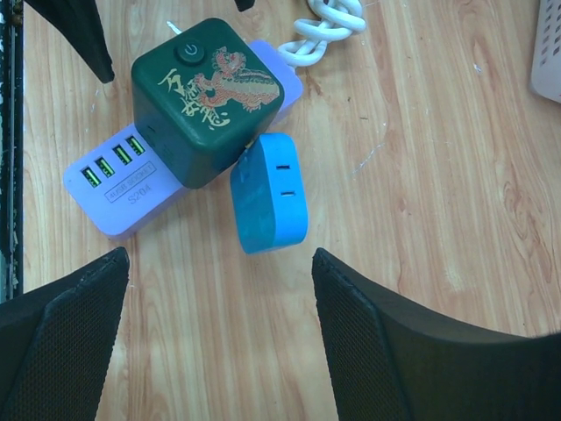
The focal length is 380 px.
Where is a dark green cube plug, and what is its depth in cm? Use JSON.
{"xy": [208, 92], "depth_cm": 16.8}
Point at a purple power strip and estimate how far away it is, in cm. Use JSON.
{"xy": [122, 199], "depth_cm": 21.4}
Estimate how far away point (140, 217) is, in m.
0.214
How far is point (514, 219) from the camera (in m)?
0.295
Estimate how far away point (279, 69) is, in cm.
24.5
